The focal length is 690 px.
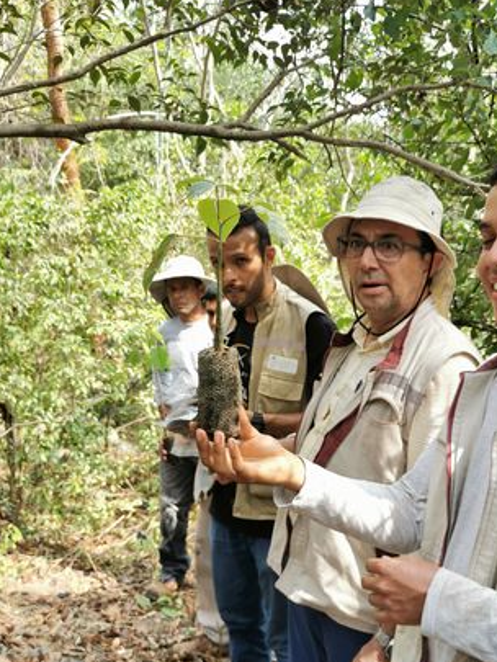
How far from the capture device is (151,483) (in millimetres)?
6191

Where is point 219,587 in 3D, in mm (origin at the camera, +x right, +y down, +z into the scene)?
(-118, 1052, 2767)

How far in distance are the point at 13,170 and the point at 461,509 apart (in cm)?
900

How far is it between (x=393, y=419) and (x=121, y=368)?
4002mm

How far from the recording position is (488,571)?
118 cm

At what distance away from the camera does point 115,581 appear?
4.78m

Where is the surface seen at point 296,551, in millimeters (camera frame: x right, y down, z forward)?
(140, 641, 1968)

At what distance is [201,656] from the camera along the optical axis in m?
3.60

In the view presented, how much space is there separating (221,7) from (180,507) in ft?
9.74

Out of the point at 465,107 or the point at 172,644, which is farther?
the point at 172,644

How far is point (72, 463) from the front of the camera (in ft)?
17.4

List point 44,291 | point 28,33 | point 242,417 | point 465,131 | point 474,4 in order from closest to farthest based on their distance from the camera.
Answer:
point 242,417
point 474,4
point 465,131
point 44,291
point 28,33

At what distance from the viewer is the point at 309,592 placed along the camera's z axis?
1.87 meters

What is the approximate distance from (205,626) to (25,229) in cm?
307

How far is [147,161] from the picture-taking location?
1356 centimetres

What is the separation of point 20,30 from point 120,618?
788 centimetres

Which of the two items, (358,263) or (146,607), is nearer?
(358,263)

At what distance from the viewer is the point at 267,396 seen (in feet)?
8.54

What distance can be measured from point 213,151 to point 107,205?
361 cm

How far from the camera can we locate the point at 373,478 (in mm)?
1841

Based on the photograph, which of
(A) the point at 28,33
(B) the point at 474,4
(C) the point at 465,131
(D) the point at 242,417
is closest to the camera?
(D) the point at 242,417

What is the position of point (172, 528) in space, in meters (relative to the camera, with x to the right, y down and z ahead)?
(-0.51, 1.32, 4.55)

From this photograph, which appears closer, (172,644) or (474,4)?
(474,4)
